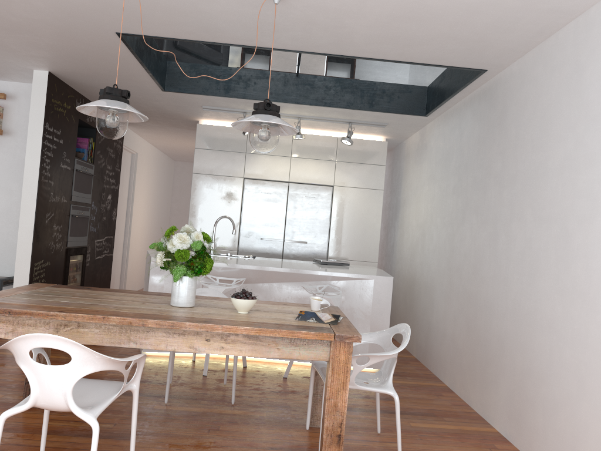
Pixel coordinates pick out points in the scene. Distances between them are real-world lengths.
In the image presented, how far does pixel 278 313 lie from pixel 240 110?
3.46m

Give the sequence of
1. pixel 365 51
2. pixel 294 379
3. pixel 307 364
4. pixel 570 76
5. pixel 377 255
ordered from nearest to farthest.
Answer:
pixel 570 76 < pixel 365 51 < pixel 294 379 < pixel 307 364 < pixel 377 255

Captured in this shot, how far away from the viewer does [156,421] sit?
3.08 metres

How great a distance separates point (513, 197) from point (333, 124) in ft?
9.98

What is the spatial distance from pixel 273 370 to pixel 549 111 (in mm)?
2911

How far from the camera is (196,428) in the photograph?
3.03 m

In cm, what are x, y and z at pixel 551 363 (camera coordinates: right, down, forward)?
(137, 75, 285)

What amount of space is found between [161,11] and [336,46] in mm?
1183

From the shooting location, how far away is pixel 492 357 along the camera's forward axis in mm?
3594

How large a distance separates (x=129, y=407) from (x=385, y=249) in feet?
15.5

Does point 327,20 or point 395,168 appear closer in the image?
point 327,20

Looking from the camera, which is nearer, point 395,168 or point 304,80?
point 304,80

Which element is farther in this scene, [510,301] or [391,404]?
[391,404]

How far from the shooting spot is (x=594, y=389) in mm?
2460

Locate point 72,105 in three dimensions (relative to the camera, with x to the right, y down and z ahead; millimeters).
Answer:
(-2405, -1260, 5490)

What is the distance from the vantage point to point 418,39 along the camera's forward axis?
3.38 metres

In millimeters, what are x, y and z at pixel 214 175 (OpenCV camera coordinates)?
(-1067, -623, 6461)

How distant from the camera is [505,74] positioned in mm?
3791

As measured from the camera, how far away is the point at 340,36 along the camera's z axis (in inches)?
136

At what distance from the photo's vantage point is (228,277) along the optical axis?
15.1 ft

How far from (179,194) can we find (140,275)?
2538 millimetres

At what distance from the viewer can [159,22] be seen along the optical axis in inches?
137

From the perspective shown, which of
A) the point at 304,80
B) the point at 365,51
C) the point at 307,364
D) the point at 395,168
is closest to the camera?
the point at 365,51
